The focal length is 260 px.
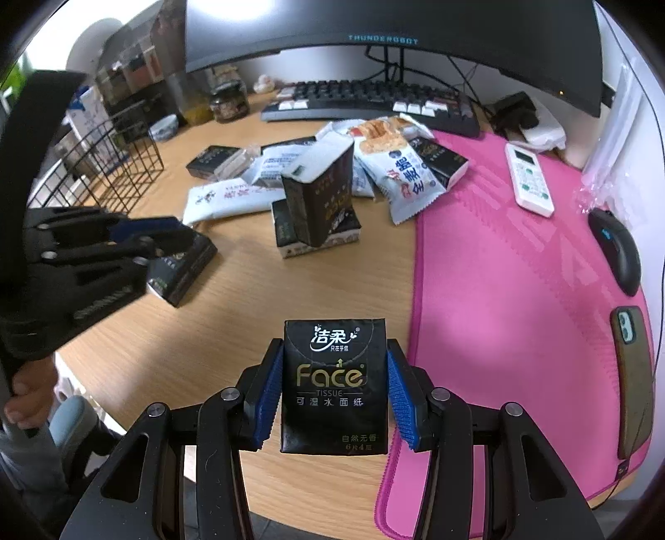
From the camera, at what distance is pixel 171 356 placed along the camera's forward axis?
6.32 inches

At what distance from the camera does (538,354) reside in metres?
0.133

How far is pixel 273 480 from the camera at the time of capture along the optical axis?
11.6 cm

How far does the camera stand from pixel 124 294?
0.274 feet

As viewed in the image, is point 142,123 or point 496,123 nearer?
point 496,123

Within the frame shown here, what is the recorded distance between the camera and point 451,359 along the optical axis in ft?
0.468

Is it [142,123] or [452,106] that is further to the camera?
[142,123]

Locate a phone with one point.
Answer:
(632, 374)

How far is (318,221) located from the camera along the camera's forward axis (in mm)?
150

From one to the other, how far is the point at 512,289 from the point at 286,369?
0.169m

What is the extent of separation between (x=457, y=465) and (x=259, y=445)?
56 millimetres

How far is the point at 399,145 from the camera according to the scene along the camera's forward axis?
19.0cm

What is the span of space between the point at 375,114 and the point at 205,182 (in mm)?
230

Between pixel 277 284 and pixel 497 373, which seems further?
pixel 277 284

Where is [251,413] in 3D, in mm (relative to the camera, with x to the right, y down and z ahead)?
(-25, 41, 69)

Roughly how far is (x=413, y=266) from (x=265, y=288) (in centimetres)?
10.9

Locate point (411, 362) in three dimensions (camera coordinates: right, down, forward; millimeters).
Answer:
(49, 51, 146)

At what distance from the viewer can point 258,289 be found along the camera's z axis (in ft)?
0.600
